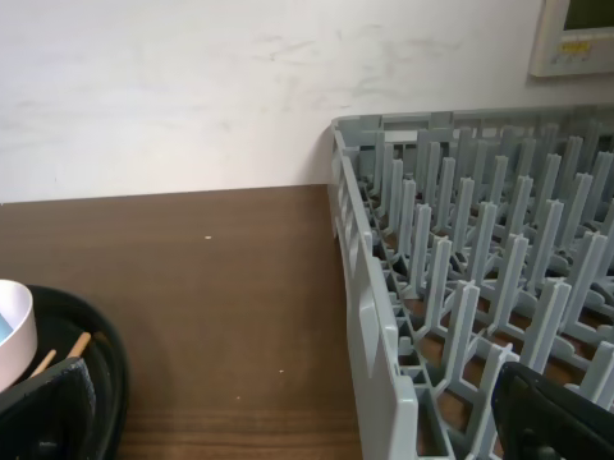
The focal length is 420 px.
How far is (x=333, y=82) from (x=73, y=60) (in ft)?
1.16

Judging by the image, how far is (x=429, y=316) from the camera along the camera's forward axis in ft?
1.10

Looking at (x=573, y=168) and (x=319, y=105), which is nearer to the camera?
(x=573, y=168)

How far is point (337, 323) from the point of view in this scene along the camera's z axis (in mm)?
369

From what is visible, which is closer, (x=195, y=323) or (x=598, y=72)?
(x=195, y=323)

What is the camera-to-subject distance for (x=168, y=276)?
0.44m

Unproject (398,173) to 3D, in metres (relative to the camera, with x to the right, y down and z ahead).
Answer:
(0.094, -0.059, 0.434)

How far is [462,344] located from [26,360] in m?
0.33

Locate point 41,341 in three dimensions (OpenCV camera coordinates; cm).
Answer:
(-23.1, 9.7, 34.7)

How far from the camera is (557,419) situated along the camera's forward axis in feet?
0.24

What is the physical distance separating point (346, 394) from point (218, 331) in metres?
0.13

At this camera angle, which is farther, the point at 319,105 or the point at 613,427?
the point at 319,105

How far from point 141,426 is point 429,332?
227mm

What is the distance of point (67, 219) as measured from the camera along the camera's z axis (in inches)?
22.49

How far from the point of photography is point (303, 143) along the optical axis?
61.8cm

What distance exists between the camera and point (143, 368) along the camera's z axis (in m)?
0.33

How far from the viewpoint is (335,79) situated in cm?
58.0

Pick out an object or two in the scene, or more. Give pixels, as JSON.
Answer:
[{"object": "rack wall", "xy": [374, 318]}]
